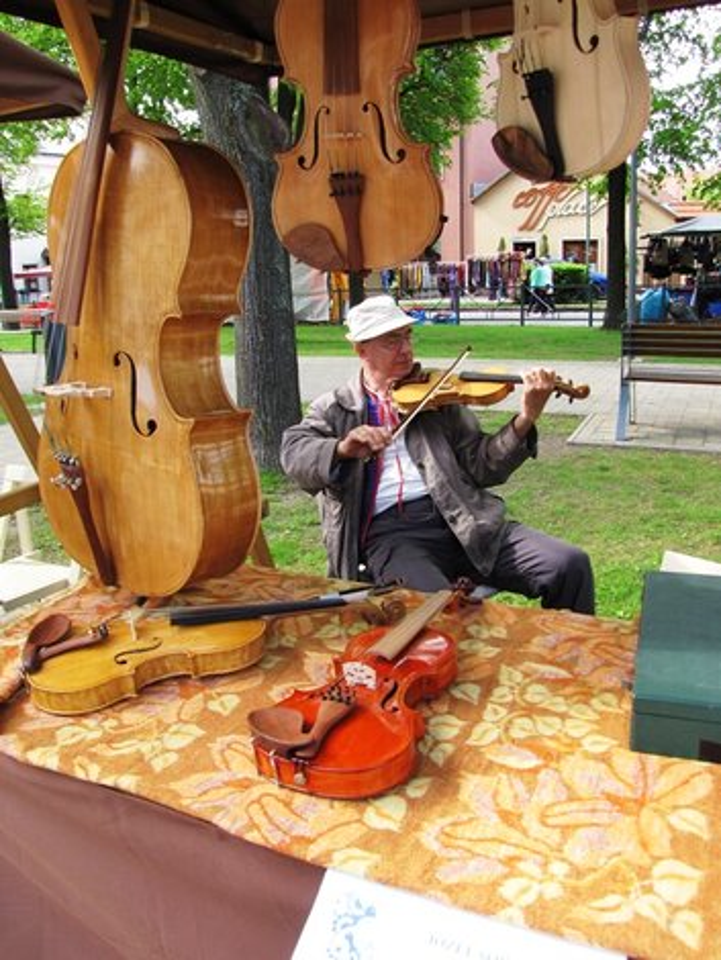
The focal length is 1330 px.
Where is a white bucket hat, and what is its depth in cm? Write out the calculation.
Pixel: (374, 319)
Opposite edges: (346, 325), (403, 311)
Apparent size = sqrt((403 - 346)**2 + (325 - 311)**2) = 59 px
Actual size ~ 18.5 cm
Depth = focal length * actual size / apparent size = 1330 * 18.5 / 59 = 417.0 cm
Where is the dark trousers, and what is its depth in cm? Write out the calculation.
Pixel: (448, 562)
Opposite edges: (368, 538), (593, 583)
Apparent size = sqrt((593 - 368)**2 + (583 - 538)**2) = 229 px
Actual size ~ 74.2 cm
Depth = focal length * actual size / apparent size = 1330 * 74.2 / 229 = 430.9 cm
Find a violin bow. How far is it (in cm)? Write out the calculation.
Pixel: (431, 393)
Opposite edges: (393, 438), (470, 348)
Apparent size = sqrt((470 - 393)**2 + (438 - 348)**2) = 118 px
Actual size ~ 36.5 cm
Depth = focal length * actual size / apparent size = 1330 * 36.5 / 118 = 411.4 cm
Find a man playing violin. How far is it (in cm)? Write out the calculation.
Pixel: (423, 481)
Opposite edges: (333, 391), (591, 611)
Apparent size = sqrt((591 - 333)**2 + (611 - 391)**2) = 339 px
Actual size ~ 110.1 cm
Depth = focal length * actual size / apparent size = 1330 * 110.1 / 339 = 432.0 cm
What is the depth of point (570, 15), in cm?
347.2
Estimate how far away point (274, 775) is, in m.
2.956
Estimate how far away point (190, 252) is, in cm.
340.8
